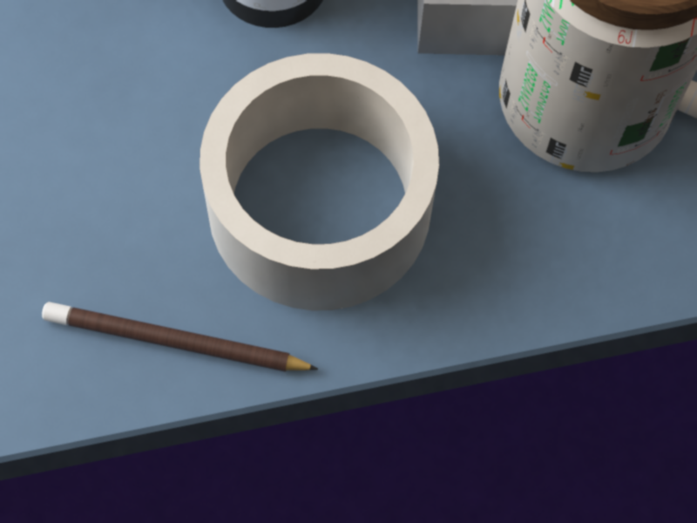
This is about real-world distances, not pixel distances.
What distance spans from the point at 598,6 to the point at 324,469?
821 millimetres

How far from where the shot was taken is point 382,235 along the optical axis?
22.57 inches

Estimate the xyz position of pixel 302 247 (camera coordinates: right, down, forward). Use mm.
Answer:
(-18, -6, 571)

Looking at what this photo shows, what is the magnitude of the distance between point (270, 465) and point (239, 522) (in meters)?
0.058

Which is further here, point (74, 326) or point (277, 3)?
point (277, 3)

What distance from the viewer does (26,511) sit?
126.9 cm

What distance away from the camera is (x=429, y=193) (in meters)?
0.580

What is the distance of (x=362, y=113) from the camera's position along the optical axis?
62.2 centimetres

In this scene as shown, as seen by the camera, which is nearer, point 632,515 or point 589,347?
point 589,347

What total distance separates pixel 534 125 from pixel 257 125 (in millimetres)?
118

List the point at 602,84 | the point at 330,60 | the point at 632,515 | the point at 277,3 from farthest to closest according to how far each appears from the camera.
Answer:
the point at 632,515, the point at 277,3, the point at 330,60, the point at 602,84

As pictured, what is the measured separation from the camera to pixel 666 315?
61.4 centimetres

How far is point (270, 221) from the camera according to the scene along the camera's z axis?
2.057ft

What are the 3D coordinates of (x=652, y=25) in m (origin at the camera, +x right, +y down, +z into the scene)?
(0.110, -0.085, 0.525)

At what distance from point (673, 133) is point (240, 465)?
2.378 feet

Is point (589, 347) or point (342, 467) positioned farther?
point (342, 467)

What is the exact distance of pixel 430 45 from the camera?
0.653 metres

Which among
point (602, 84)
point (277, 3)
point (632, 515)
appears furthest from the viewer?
point (632, 515)

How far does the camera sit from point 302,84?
60.6 centimetres

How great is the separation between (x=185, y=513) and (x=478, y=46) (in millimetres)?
723

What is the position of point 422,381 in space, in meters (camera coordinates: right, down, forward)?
(0.031, 0.050, 0.609)

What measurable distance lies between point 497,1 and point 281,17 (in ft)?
0.328

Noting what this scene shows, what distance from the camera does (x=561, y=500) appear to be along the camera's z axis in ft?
4.200
